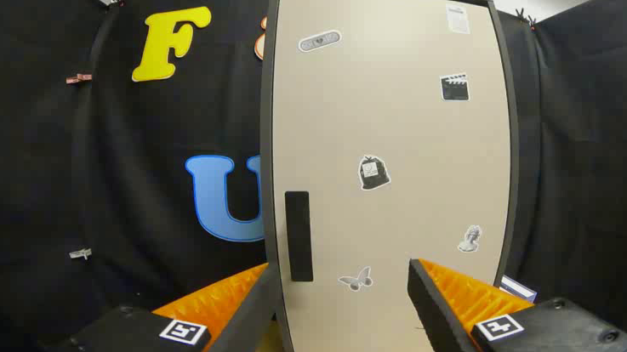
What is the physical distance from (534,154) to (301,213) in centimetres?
96.9

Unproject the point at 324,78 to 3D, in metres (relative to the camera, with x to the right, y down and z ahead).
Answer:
(0.011, -0.132, 0.312)

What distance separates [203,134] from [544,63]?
49.99 inches

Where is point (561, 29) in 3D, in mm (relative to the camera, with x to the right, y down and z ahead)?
(960, -633, 603)

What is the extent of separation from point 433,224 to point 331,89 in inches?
9.02

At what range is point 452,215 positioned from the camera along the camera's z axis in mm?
321

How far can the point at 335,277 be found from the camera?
344mm

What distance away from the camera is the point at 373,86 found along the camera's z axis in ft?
1.013

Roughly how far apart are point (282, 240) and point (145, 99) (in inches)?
28.12

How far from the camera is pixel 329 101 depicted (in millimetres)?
315

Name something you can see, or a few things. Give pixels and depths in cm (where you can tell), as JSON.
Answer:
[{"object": "black cloth wall", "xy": [609, 170]}, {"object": "pale door", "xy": [405, 119], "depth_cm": 31.0}, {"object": "cabinet", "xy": [388, 170], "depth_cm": 32.0}, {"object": "black handle", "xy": [299, 235], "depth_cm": 33.8}]

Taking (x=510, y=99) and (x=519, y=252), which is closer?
(x=510, y=99)

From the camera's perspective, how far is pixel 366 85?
0.309 m

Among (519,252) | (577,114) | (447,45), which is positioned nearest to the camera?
(447,45)

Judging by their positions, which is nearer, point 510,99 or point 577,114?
point 510,99

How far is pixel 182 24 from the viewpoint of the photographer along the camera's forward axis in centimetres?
71.8

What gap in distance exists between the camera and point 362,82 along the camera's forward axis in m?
0.309

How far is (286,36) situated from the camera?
0.311 m
